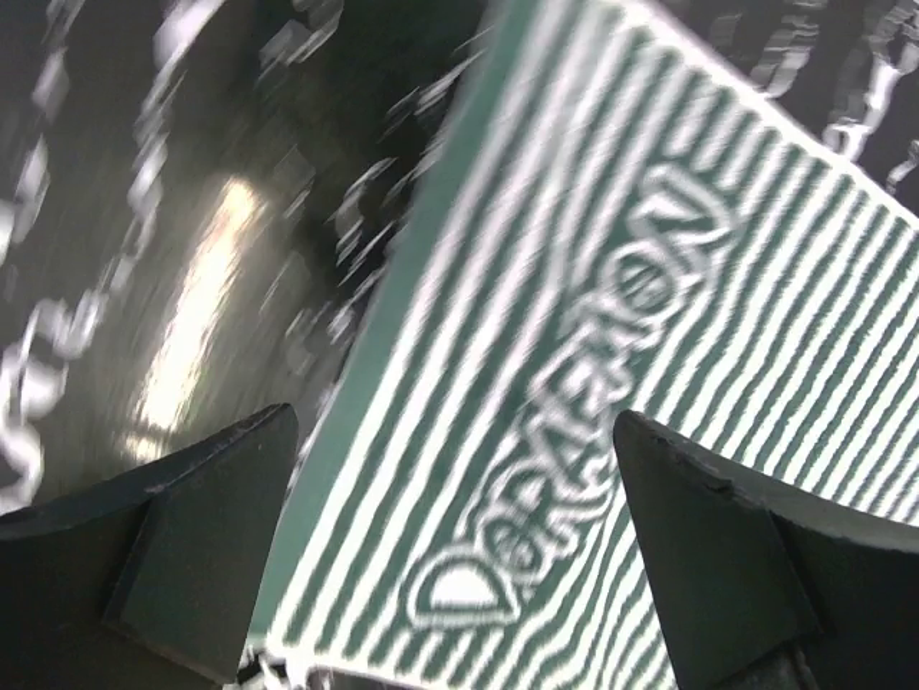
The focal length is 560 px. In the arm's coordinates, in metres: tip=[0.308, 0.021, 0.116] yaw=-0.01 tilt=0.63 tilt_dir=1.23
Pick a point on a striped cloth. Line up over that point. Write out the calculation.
Striped cloth: pixel (629, 237)
Going straight down, the gripper lands at: (399, 328)
Offset right in the picture: about 0.109 m
Offset up in the picture: about 0.040 m
Picture right, in the arm's axes = (cos(yaw), sin(yaw)) = (cos(-0.01), sin(-0.01)) = (1.000, -0.010)
Picture up, in the arm's axes = (-sin(yaw), cos(yaw)) = (0.010, 1.000)
Move = offset right * picture right + offset up * picture up = 0.109 * (1.000, -0.010) + 0.040 * (0.010, 1.000) = (0.109, 0.039) m
Goal = tip + move = (0.308, 0.021) + (0.109, 0.039) = (0.417, 0.060) m
Distance to move = sqrt(0.109^2 + 0.039^2) = 0.116 m
Lined up before moving (within 0.02 m)? 0.116 >= 0.02, so no
